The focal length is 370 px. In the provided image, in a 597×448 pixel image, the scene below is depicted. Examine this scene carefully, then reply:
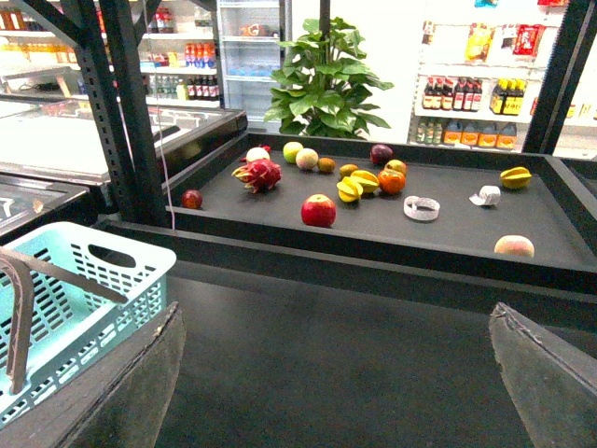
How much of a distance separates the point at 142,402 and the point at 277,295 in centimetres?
70.9

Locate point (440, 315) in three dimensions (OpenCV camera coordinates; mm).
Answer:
(277, 169, 721)

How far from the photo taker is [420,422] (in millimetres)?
539

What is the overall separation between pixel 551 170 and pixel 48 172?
59.55 inches

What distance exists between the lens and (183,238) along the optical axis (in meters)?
0.857

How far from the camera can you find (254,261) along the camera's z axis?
2.714ft

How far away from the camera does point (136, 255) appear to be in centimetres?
59.7

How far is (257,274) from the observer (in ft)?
2.753

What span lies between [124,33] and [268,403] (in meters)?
0.741

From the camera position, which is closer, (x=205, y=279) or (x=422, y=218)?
(x=205, y=279)

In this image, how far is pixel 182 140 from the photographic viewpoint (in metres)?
1.224

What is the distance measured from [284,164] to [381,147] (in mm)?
367

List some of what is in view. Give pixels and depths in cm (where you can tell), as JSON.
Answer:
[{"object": "basket", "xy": [113, 257]}, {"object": "shelf", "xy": [448, 234], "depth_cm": 97.6}]

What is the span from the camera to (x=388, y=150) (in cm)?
138.6

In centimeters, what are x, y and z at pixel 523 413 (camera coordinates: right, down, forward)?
(5.2, 4.3, 8.5)

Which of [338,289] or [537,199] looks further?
[537,199]

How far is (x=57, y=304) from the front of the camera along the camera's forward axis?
61.6 centimetres

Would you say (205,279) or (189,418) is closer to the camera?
(189,418)
